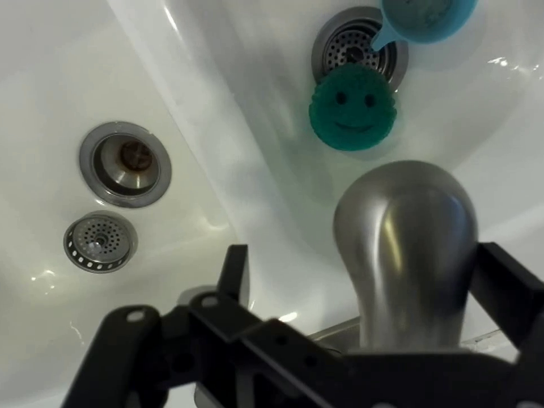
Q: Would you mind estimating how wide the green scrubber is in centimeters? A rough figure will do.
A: 10
